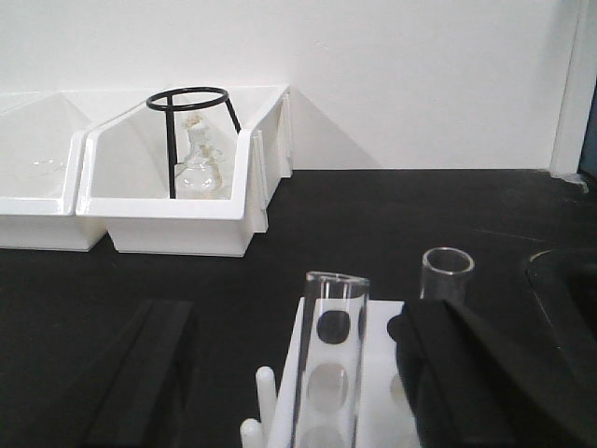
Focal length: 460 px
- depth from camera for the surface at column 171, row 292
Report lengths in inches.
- around 15.3 inches
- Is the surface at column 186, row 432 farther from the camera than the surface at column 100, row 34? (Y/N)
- N
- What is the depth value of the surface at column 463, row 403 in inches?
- around 3.0 inches
